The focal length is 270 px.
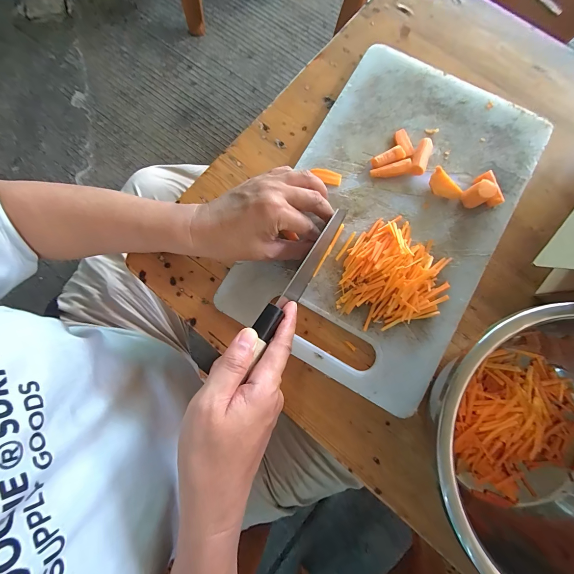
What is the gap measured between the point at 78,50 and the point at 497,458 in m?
1.83

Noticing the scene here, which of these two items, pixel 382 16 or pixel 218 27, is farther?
pixel 218 27

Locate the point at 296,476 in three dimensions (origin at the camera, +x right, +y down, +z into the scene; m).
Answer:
(0.014, 0.284, 0.412)

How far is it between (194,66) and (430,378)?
139.1 centimetres

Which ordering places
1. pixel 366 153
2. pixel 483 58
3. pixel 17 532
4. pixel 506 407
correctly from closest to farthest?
1. pixel 17 532
2. pixel 506 407
3. pixel 366 153
4. pixel 483 58

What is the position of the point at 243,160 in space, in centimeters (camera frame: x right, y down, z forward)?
(-5.6, -16.2, 35.1)

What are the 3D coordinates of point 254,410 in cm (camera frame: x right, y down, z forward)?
(-2.3, 8.8, 19.5)

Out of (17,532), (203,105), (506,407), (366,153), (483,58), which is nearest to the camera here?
(17,532)

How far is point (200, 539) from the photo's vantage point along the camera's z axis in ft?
0.59

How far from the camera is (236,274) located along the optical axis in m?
0.31

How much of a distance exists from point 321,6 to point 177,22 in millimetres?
612

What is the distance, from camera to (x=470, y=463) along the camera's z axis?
285 millimetres

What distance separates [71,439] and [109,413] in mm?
50

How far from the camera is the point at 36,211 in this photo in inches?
11.13

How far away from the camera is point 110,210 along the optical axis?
285mm

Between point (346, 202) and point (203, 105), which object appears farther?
point (203, 105)

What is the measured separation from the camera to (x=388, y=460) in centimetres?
29.3

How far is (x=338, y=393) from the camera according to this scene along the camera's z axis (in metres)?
0.30

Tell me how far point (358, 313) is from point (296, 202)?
13.8 cm

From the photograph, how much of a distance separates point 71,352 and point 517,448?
0.45 metres

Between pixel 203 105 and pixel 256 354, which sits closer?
pixel 256 354

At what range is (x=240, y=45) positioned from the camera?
1087 mm

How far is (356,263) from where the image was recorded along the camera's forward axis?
1.002 ft
